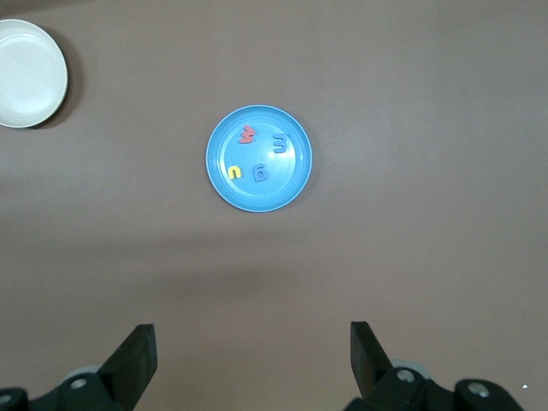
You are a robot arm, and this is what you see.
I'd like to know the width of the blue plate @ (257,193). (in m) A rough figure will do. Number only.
0.20
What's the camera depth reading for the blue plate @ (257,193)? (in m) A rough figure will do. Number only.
0.64
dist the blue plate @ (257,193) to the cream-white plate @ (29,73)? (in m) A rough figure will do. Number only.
0.50
